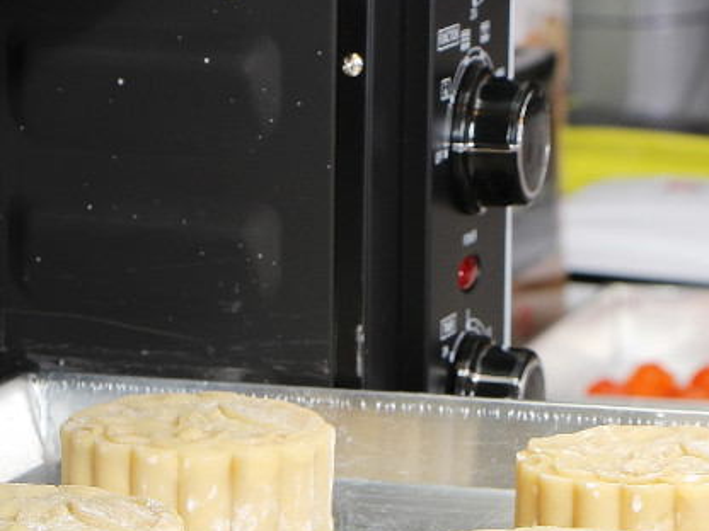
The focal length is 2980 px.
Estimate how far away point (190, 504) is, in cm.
79.3
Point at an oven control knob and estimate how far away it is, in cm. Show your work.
Pixel: (498, 140)
Endpoints: (498, 75), (498, 205)
Apparent size = 205 − 75 = 130 px
Physical size ≈ 3.7 cm
Depth = focal length × physical size / apparent size = 2980 × 3.7 / 130 = 84.8 cm
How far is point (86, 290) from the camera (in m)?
0.861
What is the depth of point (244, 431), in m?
0.803
